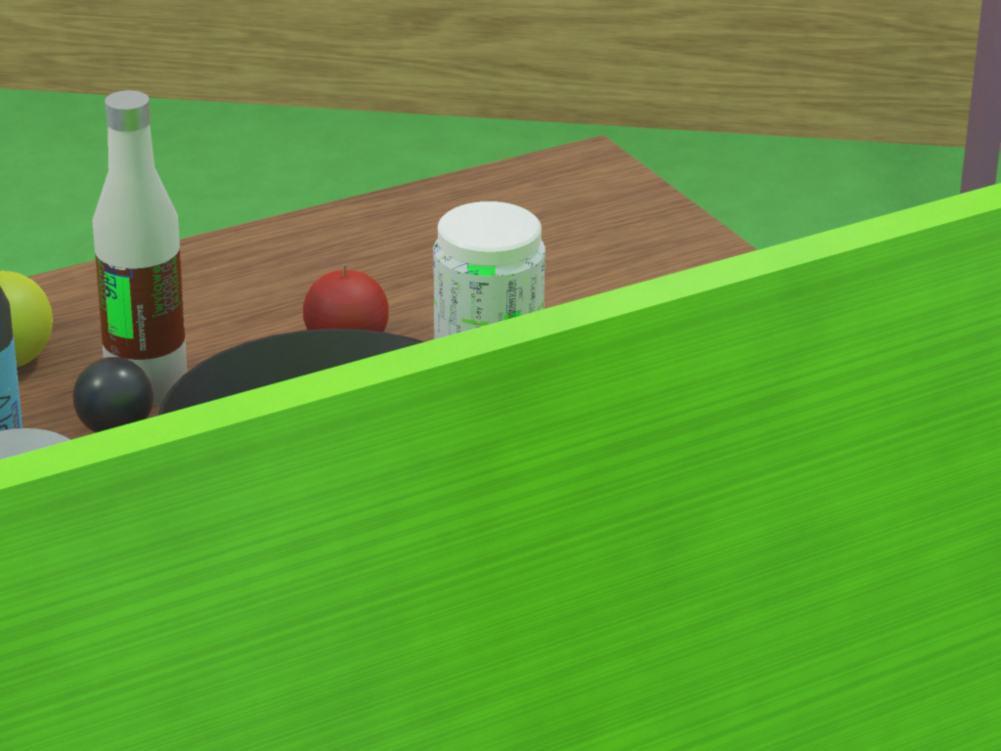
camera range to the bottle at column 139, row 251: 1.82 metres
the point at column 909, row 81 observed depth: 4.34 metres
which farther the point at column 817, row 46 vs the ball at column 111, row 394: the point at column 817, row 46
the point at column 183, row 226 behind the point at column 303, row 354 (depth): 2.23 metres
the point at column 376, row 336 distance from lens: 1.89 metres
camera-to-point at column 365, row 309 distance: 1.92 metres
